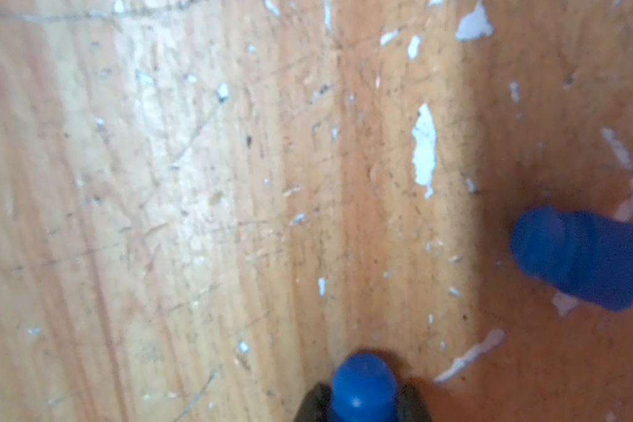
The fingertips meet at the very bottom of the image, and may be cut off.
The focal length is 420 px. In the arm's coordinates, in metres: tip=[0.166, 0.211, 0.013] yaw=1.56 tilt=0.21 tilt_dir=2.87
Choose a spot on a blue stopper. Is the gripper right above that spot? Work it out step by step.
Blue stopper: pixel (582, 251)
Spot straight below the gripper: (364, 410)
Gap right in the picture ≈ 0.038 m
Gap up in the picture ≈ 0.041 m
Picture right, in the arm's axes = (cos(yaw), sin(yaw)) = (cos(1.56), sin(1.56)) = (0.011, 1.000)
Picture up, in the arm's axes = (-sin(yaw), cos(yaw)) = (-1.000, 0.011)
Move = gap right × picture right + gap up × picture up = 0.038 × (0.011, 1.000) + 0.041 × (-1.000, 0.011) = (-0.041, 0.038) m
Goal = tip + move = (0.166, 0.211) + (-0.041, 0.038) = (0.125, 0.249) m
Length of the move = √((-0.041)² + 0.038²) = 0.056 m
Lined up (within 0.02 m)? 0.056 ≥ 0.02, so no
